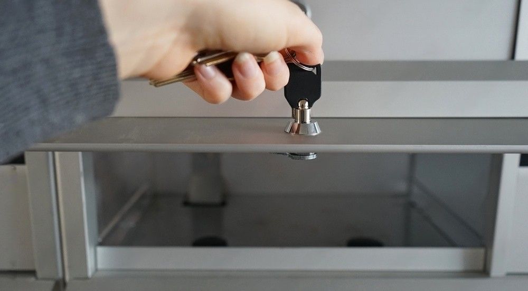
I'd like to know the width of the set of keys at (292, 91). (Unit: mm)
52 millimetres.
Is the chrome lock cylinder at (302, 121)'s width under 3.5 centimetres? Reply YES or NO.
YES.
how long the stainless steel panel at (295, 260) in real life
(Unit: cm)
31.2 centimetres.
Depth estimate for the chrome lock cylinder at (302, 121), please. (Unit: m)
0.461 metres.
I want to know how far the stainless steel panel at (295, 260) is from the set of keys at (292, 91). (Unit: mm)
169 millimetres.
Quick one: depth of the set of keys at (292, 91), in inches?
18.4 inches.
